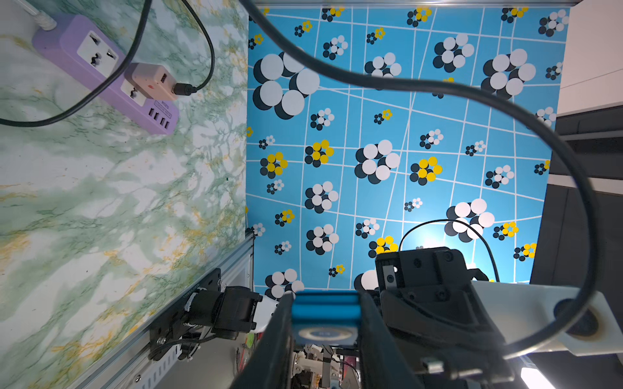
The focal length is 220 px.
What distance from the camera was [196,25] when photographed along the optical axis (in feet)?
1.444

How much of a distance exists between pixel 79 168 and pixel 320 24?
0.709 metres

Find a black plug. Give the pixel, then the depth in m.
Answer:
(183, 89), 0.295 m

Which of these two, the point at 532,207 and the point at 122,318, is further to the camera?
the point at 532,207

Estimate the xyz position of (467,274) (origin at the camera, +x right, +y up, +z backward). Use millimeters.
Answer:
(110, -65, -164)

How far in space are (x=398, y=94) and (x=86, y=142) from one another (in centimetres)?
73.4

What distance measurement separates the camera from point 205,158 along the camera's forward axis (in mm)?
499

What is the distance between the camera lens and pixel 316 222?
31.12 inches

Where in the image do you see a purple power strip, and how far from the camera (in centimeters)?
(84,57), 23.5 centimeters

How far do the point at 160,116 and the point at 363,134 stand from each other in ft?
1.850

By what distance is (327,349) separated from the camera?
0.067 metres

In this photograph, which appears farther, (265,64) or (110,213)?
(265,64)

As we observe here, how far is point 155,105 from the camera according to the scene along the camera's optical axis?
1.067 feet

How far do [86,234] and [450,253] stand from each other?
41.3cm

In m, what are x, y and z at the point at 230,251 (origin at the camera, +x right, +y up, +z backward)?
(-0.272, -0.191, -0.653)

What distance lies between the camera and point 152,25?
0.344 m

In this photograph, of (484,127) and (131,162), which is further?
(484,127)

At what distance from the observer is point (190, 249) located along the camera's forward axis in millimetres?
473

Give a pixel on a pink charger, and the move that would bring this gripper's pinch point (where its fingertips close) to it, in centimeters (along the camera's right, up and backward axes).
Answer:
(153, 78), offset (-21.2, 17.4, -17.8)

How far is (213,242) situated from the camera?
55.9 centimetres
